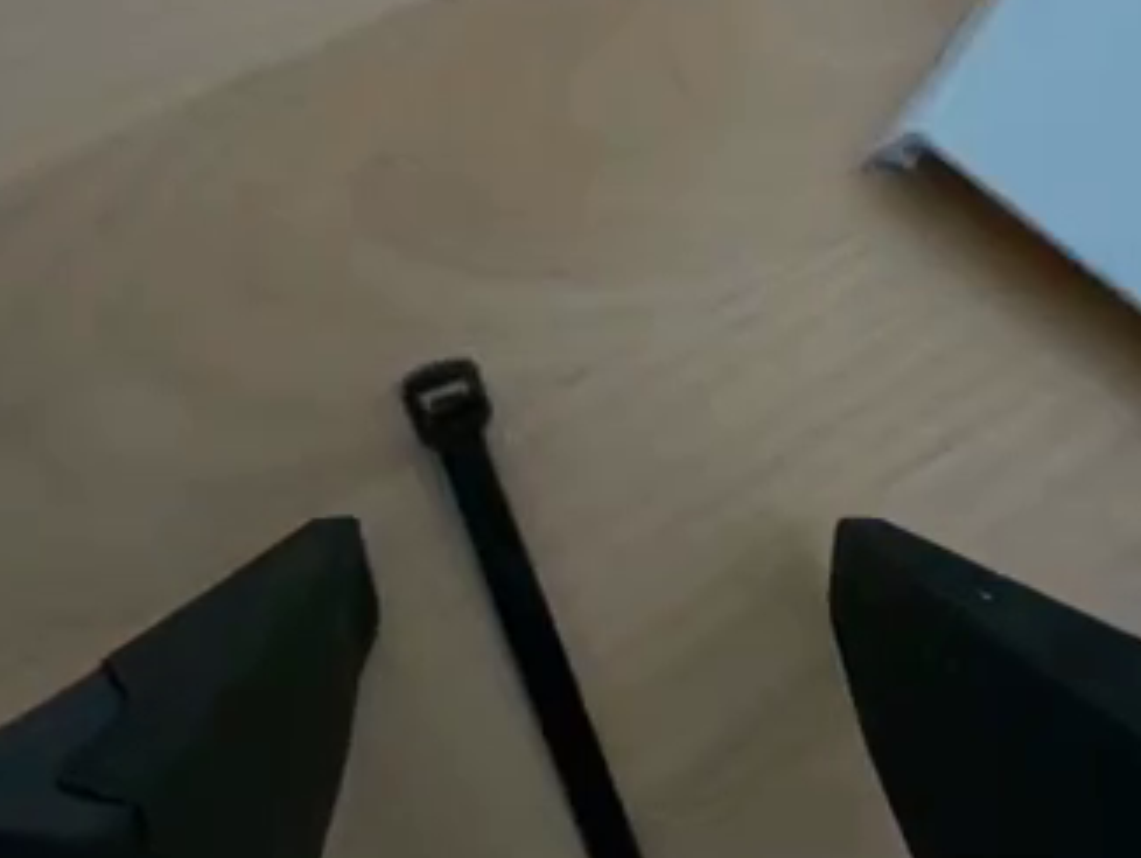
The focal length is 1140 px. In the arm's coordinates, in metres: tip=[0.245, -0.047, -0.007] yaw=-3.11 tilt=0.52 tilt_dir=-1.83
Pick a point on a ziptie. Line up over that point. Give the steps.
Ziptie: at (530, 653)
Going straight down, the gripper lands at: (596, 571)
Gap right in the picture ~ -0.006 m
Gap up in the picture ~ -0.008 m
Picture right, in the arm's axes = (cos(yaw), sin(yaw)) = (cos(-3.11), sin(-3.11)) = (-1.000, -0.032)
Picture up, in the arm's axes = (-sin(yaw), cos(yaw)) = (0.032, -1.000)
Move = gap right * picture right + gap up * picture up = -0.006 * (-1.000, -0.032) + (-0.008) * (0.032, -1.000) = (0.006, 0.008) m
Target = tip + move = (0.245, -0.047) + (0.006, 0.008) = (0.251, -0.039) m
Distance to move = sqrt(0.006**2 + 0.008**2) = 0.010 m
Lined up already (within 0.02 m)? 0.010 < 0.02, so yes
